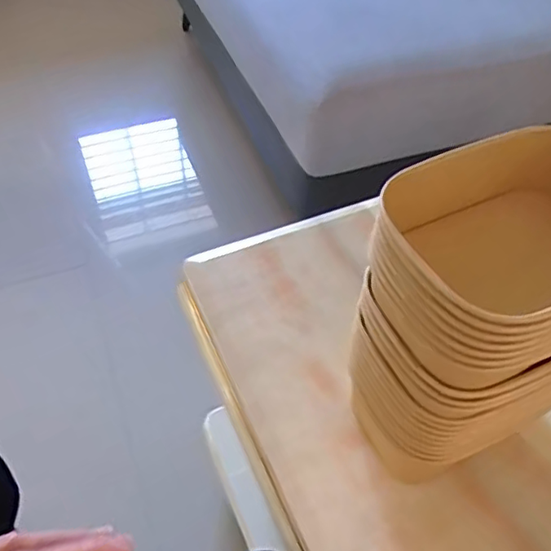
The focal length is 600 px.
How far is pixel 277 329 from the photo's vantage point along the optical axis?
54.7 centimetres

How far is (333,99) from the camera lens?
2.707 ft

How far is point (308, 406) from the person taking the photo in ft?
1.648

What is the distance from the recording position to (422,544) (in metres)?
0.439

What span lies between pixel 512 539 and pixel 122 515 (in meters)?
0.661

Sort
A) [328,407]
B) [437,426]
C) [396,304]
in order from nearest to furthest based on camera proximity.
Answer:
1. [396,304]
2. [437,426]
3. [328,407]

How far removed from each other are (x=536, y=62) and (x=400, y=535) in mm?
758

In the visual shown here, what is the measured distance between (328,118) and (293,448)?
0.520 metres

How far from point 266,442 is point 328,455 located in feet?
0.162

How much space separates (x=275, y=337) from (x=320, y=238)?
12.6 centimetres

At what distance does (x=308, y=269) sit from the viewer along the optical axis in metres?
0.593

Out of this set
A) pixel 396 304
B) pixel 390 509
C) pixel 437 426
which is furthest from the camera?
pixel 390 509

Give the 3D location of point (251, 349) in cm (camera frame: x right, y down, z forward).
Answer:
(-2.0, 6.4, 53.2)

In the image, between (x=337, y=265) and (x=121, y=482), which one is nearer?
(x=337, y=265)

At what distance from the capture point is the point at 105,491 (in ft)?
3.192

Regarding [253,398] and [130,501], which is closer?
[253,398]

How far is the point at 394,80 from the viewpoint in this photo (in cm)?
82.1

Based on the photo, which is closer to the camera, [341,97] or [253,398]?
[253,398]

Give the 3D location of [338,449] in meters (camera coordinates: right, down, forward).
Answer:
(0.050, 0.135, 0.476)

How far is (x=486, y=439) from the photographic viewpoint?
406 millimetres

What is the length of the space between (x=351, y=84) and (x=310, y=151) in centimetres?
11.6

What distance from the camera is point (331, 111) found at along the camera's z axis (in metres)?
0.838

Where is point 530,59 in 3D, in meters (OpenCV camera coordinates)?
(0.398, -0.336, 0.879)
